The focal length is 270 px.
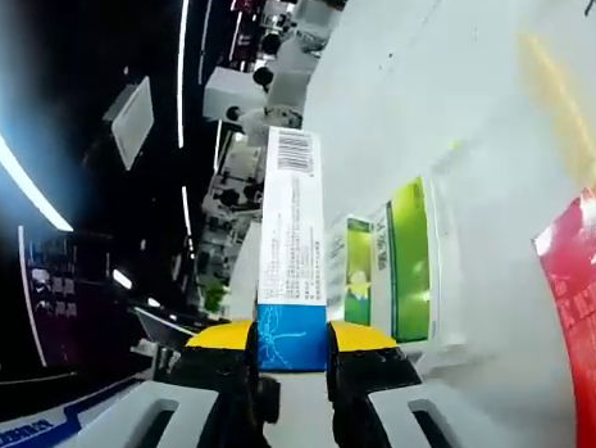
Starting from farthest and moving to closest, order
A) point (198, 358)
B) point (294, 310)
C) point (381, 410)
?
point (294, 310) > point (198, 358) > point (381, 410)

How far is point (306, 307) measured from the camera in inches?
4.31

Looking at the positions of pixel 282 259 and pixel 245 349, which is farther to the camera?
pixel 282 259

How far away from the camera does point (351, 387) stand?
6.7 cm

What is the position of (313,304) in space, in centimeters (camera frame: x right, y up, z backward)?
(0.7, -3.4, -11.1)

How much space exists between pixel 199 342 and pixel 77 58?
10.096 ft

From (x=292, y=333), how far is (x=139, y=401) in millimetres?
66

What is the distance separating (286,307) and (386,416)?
65 millimetres

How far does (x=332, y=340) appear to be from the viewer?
0.326 feet

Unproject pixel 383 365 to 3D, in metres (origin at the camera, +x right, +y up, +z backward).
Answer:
(0.028, -0.046, -0.076)

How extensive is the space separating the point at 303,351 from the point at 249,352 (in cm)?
2.2

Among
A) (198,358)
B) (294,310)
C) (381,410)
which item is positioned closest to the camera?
(381,410)

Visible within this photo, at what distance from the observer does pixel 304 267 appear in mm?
119

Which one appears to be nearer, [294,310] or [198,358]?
[198,358]

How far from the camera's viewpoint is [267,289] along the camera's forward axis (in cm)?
11.2

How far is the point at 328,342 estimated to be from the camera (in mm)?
101

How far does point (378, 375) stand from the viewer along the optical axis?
0.071 metres

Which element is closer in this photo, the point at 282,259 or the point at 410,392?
the point at 410,392

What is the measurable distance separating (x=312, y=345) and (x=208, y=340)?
0.040 metres

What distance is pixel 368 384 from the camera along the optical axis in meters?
0.068

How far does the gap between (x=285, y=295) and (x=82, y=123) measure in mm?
3270

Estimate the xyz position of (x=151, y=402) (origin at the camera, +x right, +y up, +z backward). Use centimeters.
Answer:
(-3.6, -4.6, -5.0)

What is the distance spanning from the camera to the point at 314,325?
10.6 centimetres
